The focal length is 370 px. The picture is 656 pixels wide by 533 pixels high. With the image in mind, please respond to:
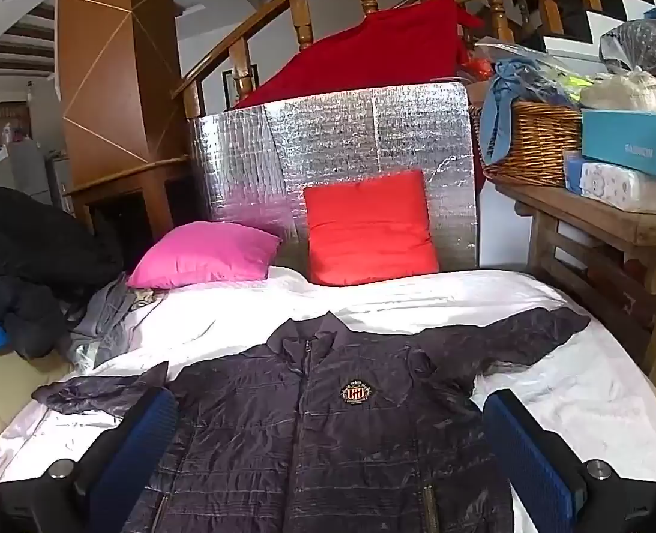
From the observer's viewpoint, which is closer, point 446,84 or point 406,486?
point 406,486

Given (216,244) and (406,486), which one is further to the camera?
(216,244)

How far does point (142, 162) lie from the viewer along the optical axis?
1.098 metres

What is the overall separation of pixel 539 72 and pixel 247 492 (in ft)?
3.333

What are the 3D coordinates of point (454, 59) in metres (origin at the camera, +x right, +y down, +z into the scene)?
(0.431, -0.714, 1.071)

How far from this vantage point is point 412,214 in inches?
46.39

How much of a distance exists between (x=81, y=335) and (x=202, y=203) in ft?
2.380

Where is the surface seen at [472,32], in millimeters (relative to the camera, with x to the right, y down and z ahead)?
(531, -868, 1091)

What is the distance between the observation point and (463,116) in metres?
1.138

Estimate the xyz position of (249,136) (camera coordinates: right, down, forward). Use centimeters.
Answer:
(-28.2, -46.9, 125.3)

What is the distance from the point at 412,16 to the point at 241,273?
105.8cm

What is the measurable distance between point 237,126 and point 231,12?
3.732 meters

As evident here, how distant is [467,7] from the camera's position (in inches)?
44.26

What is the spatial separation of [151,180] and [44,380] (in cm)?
72.5

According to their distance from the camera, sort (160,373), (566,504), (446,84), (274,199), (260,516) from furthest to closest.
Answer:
(274,199) → (446,84) → (160,373) → (260,516) → (566,504)

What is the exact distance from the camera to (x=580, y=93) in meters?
0.681

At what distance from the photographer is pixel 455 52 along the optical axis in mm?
1065

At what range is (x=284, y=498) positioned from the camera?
38.5 cm

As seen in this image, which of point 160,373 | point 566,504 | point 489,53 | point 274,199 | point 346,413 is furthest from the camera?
point 274,199

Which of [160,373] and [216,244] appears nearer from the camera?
[160,373]

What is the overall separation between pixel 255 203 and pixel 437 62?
833mm

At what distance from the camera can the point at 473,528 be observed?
0.304m

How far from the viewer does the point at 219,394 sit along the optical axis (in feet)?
1.995
